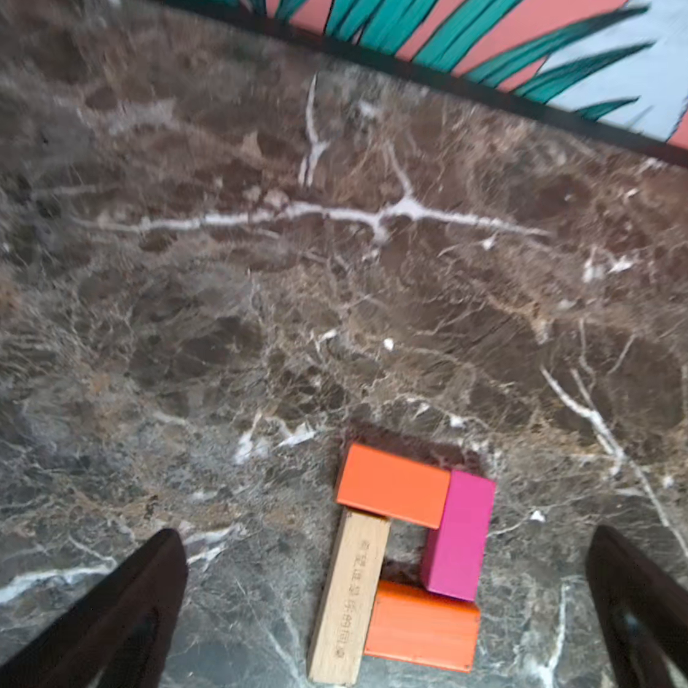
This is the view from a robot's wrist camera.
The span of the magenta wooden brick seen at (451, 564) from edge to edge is 0.031 m.
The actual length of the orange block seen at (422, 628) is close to 0.059 m.
